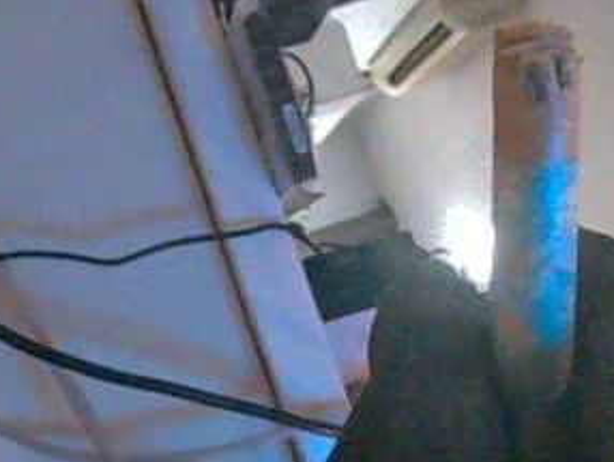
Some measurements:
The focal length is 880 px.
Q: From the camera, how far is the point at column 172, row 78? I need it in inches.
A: 20
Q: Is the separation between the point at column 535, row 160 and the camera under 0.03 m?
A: Nope.
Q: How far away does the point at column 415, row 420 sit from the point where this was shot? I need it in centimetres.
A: 7
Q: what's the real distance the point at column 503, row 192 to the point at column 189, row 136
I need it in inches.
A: 17
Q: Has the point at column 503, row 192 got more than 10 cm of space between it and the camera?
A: Nope.
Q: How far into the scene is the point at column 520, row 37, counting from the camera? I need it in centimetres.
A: 7
